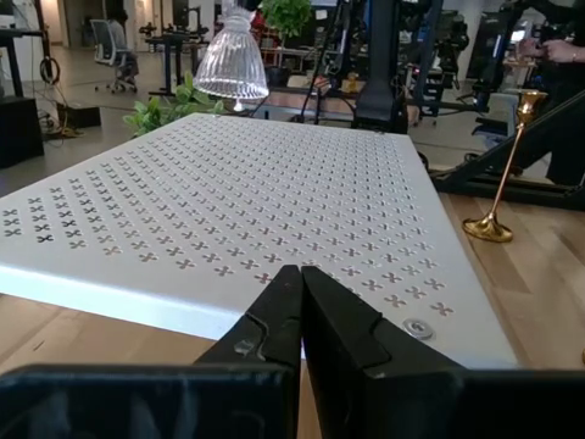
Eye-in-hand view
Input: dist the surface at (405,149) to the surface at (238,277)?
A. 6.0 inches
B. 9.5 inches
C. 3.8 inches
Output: B
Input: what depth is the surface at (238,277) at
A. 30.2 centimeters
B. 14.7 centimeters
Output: B
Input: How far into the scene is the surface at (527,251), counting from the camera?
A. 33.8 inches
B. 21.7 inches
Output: B
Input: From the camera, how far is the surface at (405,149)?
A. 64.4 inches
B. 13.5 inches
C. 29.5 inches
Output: B
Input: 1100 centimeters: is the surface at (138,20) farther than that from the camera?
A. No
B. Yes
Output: A
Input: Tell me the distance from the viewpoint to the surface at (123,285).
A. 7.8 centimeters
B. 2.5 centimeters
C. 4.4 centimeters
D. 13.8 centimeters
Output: D
